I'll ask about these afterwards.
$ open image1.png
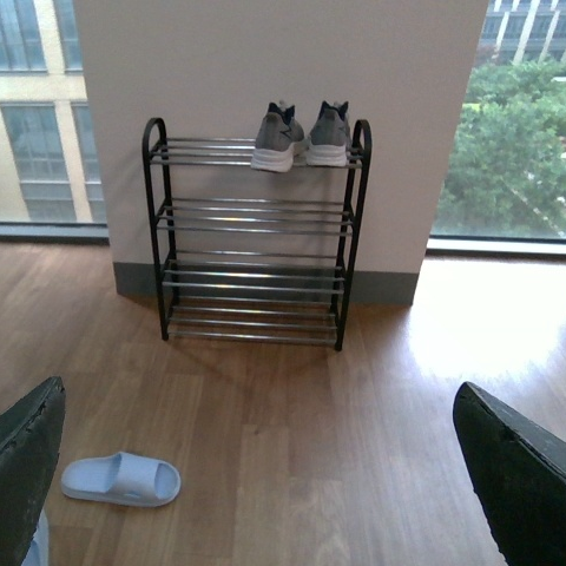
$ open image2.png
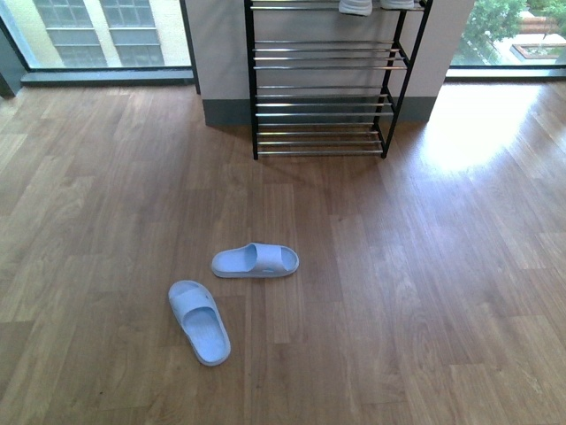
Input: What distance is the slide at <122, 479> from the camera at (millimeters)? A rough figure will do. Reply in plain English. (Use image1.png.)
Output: Looks like 835 mm.
